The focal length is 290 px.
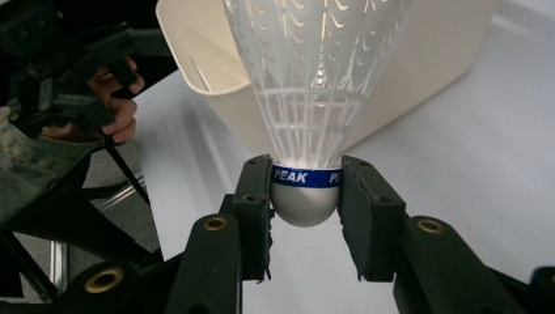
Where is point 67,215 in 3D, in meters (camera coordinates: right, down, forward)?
(-0.300, 0.084, 0.404)

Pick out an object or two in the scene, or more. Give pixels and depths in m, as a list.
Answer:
- bin (419, 59): 0.221 m
- shuttlecock (314, 98): 0.072 m

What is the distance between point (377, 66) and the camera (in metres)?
0.074

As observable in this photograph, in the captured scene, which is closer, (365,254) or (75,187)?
(365,254)

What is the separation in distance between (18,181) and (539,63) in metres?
0.534

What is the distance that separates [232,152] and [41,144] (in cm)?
19.3

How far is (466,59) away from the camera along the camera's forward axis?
25.7 cm

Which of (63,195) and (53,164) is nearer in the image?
(53,164)

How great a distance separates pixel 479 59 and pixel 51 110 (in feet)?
1.283

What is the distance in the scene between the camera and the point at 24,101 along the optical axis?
0.726 ft

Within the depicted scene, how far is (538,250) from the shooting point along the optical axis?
20.2cm

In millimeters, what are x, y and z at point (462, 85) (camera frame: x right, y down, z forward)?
(186, -71, 283)

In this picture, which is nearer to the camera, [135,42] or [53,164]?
[135,42]

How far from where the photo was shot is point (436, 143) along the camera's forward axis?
0.264 m

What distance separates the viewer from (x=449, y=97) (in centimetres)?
28.2

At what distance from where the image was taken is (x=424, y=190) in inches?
9.77

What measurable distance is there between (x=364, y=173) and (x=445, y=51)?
20.8 cm

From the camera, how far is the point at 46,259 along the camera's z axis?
117.7cm
